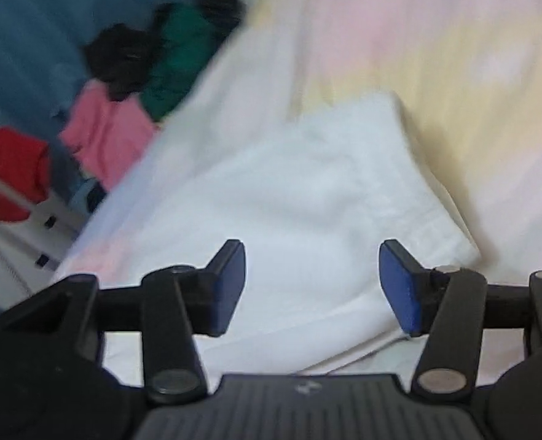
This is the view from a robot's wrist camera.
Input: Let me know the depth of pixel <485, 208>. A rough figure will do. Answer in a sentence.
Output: The depth is 0.3 m.
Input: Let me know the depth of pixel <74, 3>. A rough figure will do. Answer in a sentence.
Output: The depth is 1.4 m.
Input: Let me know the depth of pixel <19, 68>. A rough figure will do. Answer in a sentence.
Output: The depth is 1.4 m.
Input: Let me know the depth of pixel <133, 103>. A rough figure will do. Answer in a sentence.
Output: The depth is 1.3 m.
